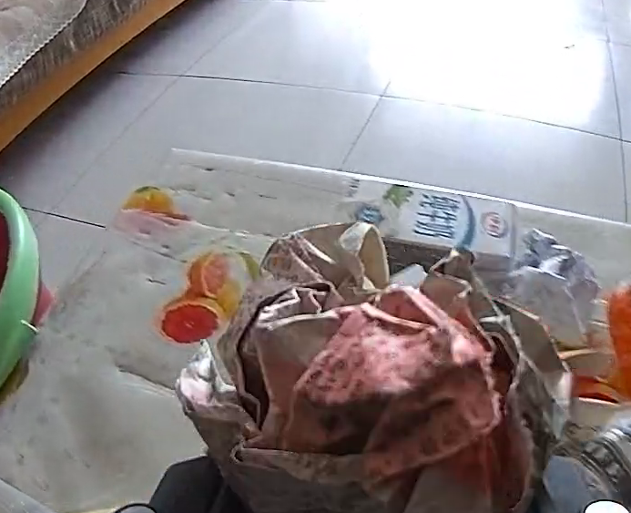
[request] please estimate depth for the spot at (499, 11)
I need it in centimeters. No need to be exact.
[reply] Depth: 169 cm.
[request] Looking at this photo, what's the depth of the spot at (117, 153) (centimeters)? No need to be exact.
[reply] It's 128 cm away.
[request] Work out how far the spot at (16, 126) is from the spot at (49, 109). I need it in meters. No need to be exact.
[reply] 0.36 m
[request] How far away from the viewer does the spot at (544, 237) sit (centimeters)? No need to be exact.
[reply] About 30 cm.
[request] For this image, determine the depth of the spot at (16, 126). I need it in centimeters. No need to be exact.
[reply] Estimated at 116 cm.
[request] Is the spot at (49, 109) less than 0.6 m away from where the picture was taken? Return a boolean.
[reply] False
